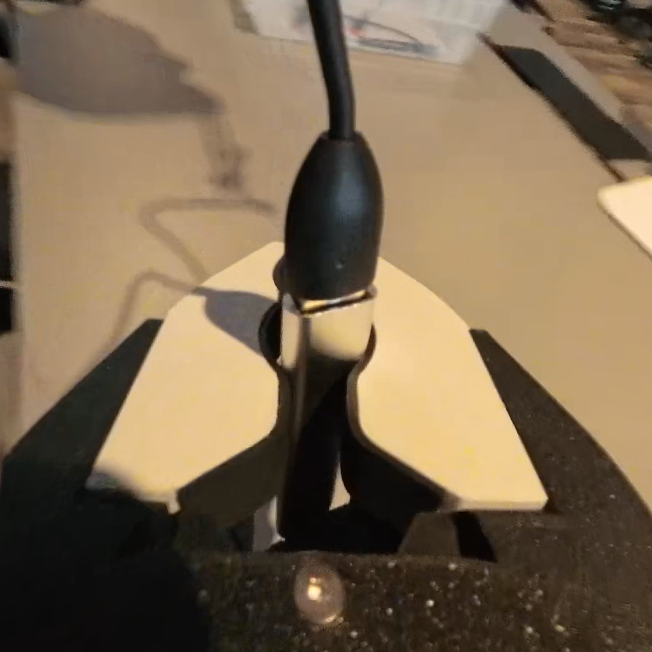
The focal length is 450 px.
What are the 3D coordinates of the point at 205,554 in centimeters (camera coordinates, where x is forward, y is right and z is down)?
(5.7, -1.4, 2.6)

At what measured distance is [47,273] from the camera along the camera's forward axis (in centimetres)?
24.7

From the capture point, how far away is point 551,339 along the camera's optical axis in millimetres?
341

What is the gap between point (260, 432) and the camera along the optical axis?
0.074 m

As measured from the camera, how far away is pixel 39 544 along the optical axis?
0.060 metres

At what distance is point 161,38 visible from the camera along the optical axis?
0.392 metres

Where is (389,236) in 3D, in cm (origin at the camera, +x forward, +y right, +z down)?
(34.5, 4.9, -7.2)

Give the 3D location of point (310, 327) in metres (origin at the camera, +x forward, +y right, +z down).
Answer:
(0.080, -0.003, 0.000)

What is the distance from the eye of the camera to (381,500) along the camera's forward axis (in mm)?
77

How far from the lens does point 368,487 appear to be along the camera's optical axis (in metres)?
0.077

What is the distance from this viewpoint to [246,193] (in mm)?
323

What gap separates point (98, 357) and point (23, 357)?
0.110 ft

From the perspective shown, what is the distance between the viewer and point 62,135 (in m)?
0.298
